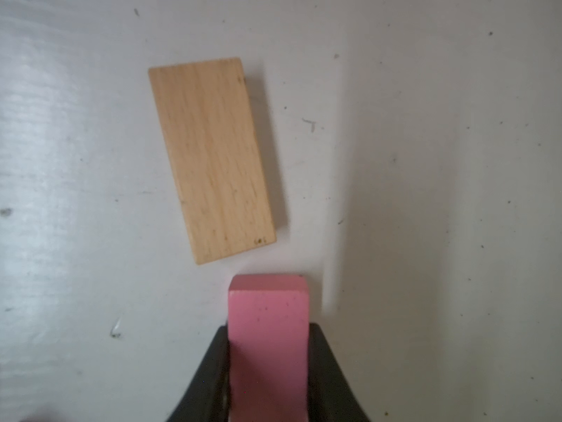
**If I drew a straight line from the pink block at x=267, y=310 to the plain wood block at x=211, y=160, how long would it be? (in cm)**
~5.2cm

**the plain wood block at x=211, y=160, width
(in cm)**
~3.0cm

